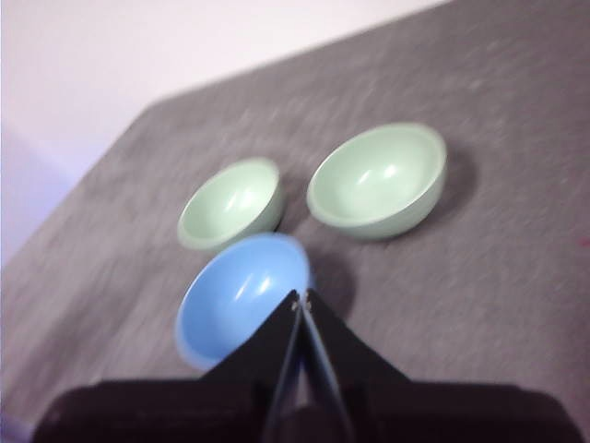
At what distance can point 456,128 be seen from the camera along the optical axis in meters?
0.470

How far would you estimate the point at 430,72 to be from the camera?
56.8 centimetres

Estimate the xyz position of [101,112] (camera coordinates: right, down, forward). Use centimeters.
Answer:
(-52.8, -28.4, 110.0)

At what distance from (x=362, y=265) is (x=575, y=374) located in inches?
7.45

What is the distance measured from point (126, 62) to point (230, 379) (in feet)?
3.430

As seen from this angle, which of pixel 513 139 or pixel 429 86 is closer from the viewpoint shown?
pixel 513 139

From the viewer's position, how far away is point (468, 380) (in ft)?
0.958

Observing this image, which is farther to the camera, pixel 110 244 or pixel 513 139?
pixel 110 244

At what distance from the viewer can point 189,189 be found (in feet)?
2.200

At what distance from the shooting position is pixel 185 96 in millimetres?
1001

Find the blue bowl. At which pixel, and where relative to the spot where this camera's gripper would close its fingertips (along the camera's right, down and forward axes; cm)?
(241,297), offset (-6.3, 5.5, 29.7)

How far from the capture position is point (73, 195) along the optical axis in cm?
90.3

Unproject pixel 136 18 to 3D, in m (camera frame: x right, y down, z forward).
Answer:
(-0.345, -0.419, 0.870)

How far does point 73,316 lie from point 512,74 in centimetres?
64.5

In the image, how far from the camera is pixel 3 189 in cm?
107.3

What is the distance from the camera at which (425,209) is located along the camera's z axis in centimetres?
36.7

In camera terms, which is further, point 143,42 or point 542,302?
point 143,42

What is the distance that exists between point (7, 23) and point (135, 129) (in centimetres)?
36.5
